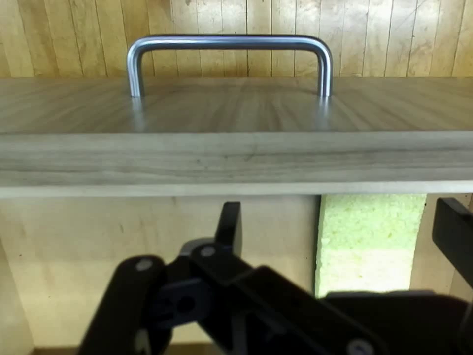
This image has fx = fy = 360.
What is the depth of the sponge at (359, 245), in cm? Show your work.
Real span ≈ 6.8 cm
Edge pixels: (317, 245), (416, 245)
Span in pixels = 416 - 317 = 99 px
Depth = focal length × real span / span in pixels = 360 × 6.8 / 99 = 24.7 cm
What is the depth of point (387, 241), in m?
0.249
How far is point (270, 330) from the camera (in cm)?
8.5
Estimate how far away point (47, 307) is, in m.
0.282
